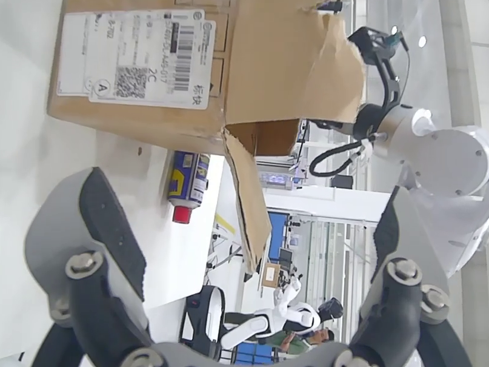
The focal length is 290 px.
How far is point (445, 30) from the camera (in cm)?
577.1
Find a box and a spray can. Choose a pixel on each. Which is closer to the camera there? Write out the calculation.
Box: at (192, 38), depth ≈ 22.5 cm
Spray can: at (189, 167), depth ≈ 55.7 cm
Compare the depths: 22.5 < 55.7
Answer: box
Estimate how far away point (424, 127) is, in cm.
33.2
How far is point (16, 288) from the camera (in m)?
0.241
